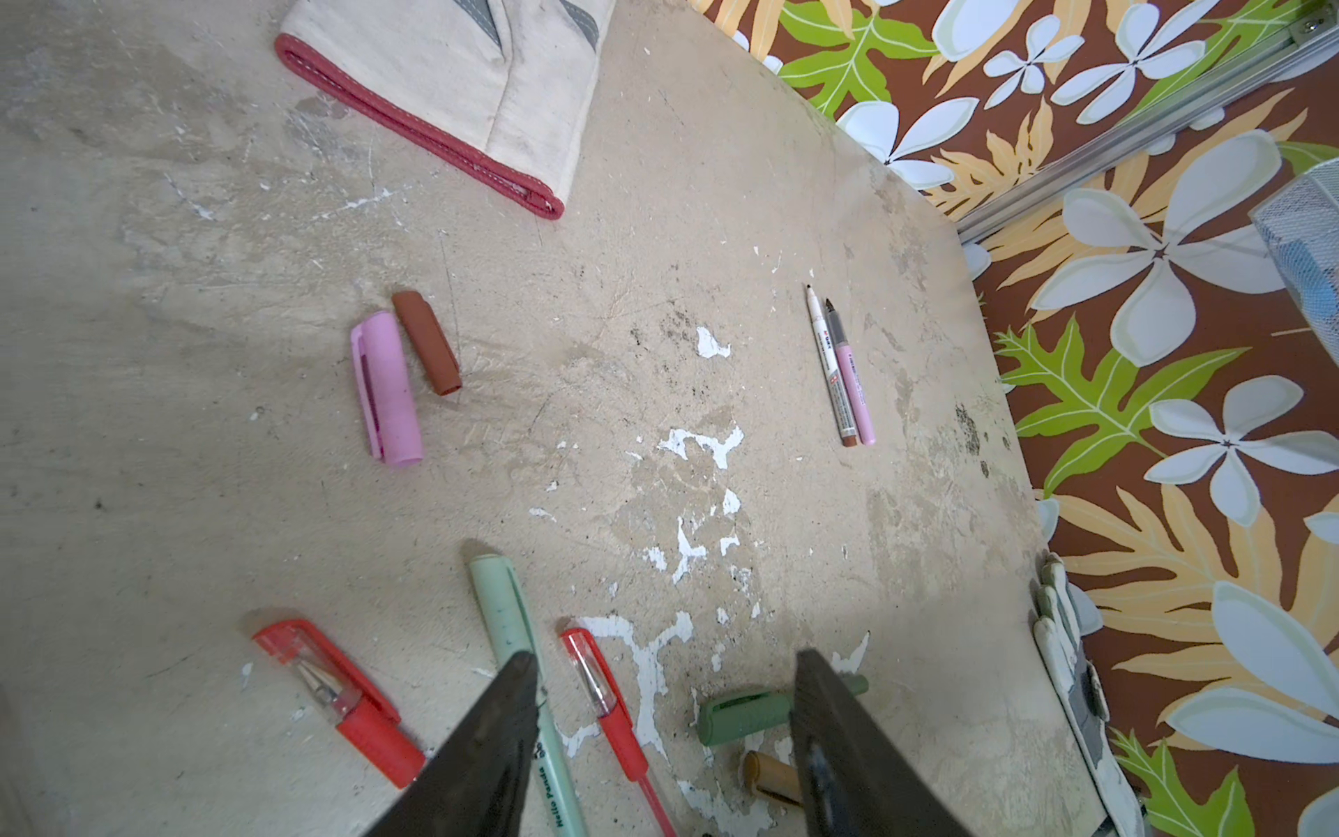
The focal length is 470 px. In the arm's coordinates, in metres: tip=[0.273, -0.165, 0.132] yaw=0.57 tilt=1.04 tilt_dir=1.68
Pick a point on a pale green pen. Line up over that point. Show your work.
Pale green pen: pixel (499, 594)
Spot straight below the gripper: (483, 658)
Offset right in the image ~ -0.001 m
Offset up in the image ~ 0.021 m
Image right, in the arm's axes = (cos(yaw), sin(yaw)) = (cos(0.57), sin(0.57)) = (0.842, 0.540)
Image up, in the arm's axes = (-sin(yaw), cos(yaw)) = (-0.540, 0.842)
Move = offset right * image right + offset up * image up = -0.001 * (0.842, 0.540) + 0.021 * (-0.540, 0.842) = (-0.012, 0.017) m
Goal = tip + move = (0.273, -0.165) + (-0.012, 0.017) = (0.261, -0.148) m
Length of the move = sqrt((-0.012)**2 + 0.017**2) = 0.021 m
Lined up before the move (within 0.02 m)? 0.021 >= 0.02, so no
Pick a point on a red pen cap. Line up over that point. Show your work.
Red pen cap: pixel (346, 695)
Spot straight below the gripper: (483, 658)
Offset right in the image ~ -0.044 m
Offset up in the image ~ -0.009 m
Image right, in the arm's axes = (cos(yaw), sin(yaw)) = (cos(0.57), sin(0.57)) = (0.842, 0.540)
Image up, in the arm's axes = (-sin(yaw), cos(yaw)) = (-0.540, 0.842)
Move = offset right * image right + offset up * image up = -0.044 * (0.842, 0.540) + (-0.009) * (-0.540, 0.842) = (-0.032, -0.031) m
Goal = tip + move = (0.273, -0.165) + (-0.032, -0.031) = (0.241, -0.196) m
Length of the move = sqrt((-0.032)**2 + (-0.031)**2) = 0.045 m
Lined up before the move (within 0.02 m)? 0.045 >= 0.02, so no
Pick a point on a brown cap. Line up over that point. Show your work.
Brown cap: pixel (415, 315)
Spot straight below the gripper: (483, 658)
Offset right in the image ~ -0.050 m
Offset up in the image ~ 0.121 m
Image right, in the arm's axes = (cos(yaw), sin(yaw)) = (cos(0.57), sin(0.57)) = (0.842, 0.540)
Image up, in the arm's axes = (-sin(yaw), cos(yaw)) = (-0.540, 0.842)
Move = offset right * image right + offset up * image up = -0.050 * (0.842, 0.540) + 0.121 * (-0.540, 0.842) = (-0.107, 0.075) m
Goal = tip + move = (0.273, -0.165) + (-0.107, 0.075) = (0.166, -0.090) m
Length of the move = sqrt((-0.107)**2 + 0.075**2) = 0.131 m
Lined up before the move (within 0.02 m)? 0.131 >= 0.02, so no
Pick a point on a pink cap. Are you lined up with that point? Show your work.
Pink cap: pixel (379, 356)
Spot straight below the gripper: (483, 658)
Offset right in the image ~ -0.059 m
Offset up in the image ~ 0.101 m
Image right, in the arm's axes = (cos(yaw), sin(yaw)) = (cos(0.57), sin(0.57)) = (0.842, 0.540)
Image up, in the arm's axes = (-sin(yaw), cos(yaw)) = (-0.540, 0.842)
Move = offset right * image right + offset up * image up = -0.059 * (0.842, 0.540) + 0.101 * (-0.540, 0.842) = (-0.104, 0.053) m
Goal = tip + move = (0.273, -0.165) + (-0.104, 0.053) = (0.169, -0.112) m
Length of the move = sqrt((-0.104)**2 + 0.053**2) = 0.117 m
Lined up (within 0.02 m)? 0.117 >= 0.02, so no
